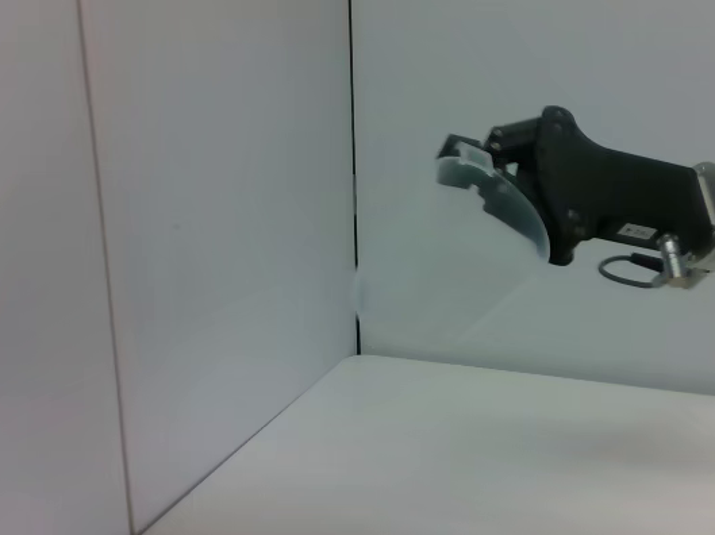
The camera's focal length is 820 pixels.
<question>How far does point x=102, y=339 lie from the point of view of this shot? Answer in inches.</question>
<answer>20.6 in</answer>
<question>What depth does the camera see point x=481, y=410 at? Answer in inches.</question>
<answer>30.4 in</answer>
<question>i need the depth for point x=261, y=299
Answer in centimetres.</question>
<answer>71.7 cm</answer>
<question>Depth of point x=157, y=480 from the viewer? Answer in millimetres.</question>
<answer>596 mm</answer>
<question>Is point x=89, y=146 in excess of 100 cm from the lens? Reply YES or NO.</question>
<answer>NO</answer>
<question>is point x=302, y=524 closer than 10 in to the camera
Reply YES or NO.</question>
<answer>NO</answer>
